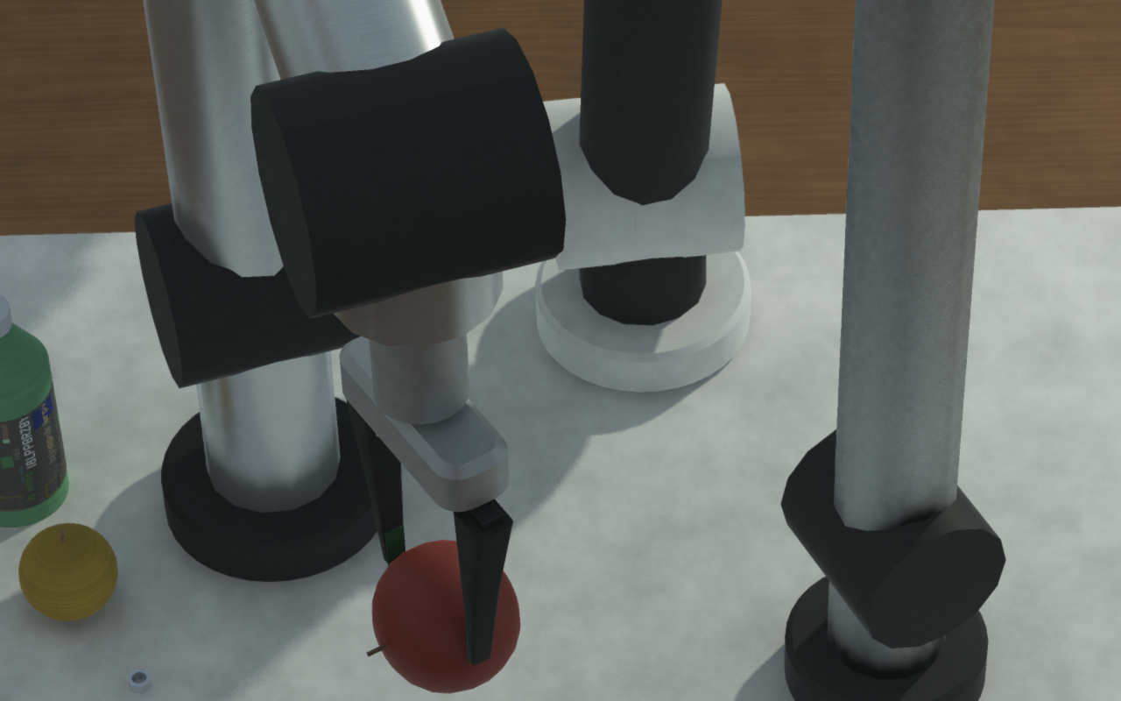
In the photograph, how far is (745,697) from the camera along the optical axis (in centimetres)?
234.9

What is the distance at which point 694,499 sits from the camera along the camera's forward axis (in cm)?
246.3

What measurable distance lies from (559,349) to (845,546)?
0.358m

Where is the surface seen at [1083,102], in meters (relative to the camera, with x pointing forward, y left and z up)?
(3.656, -0.486, 0.230)

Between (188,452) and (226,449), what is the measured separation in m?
0.073

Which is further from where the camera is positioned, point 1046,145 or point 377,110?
point 1046,145

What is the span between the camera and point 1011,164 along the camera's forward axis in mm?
3599

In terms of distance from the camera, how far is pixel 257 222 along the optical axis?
7.384ft

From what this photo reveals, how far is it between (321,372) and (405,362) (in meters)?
0.536

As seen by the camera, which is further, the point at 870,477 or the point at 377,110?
the point at 870,477

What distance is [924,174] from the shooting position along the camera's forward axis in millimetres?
2025

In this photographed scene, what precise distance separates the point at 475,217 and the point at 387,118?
0.193ft

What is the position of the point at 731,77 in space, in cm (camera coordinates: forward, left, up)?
(369.2, -16.1, 25.6)

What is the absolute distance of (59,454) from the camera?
96.35 inches

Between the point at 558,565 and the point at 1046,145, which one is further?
the point at 1046,145

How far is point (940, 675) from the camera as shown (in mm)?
2313

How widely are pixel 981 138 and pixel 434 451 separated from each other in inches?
14.53

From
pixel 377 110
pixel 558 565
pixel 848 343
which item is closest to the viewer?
pixel 377 110

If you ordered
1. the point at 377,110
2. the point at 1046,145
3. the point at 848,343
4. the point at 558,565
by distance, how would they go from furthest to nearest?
the point at 1046,145 → the point at 558,565 → the point at 848,343 → the point at 377,110

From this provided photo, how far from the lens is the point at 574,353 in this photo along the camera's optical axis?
252.1cm

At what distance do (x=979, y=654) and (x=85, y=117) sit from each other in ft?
5.140

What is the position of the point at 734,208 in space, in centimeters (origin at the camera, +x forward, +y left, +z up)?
(244.4, -10.8, 8.8)

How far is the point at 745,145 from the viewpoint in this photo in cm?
362.6
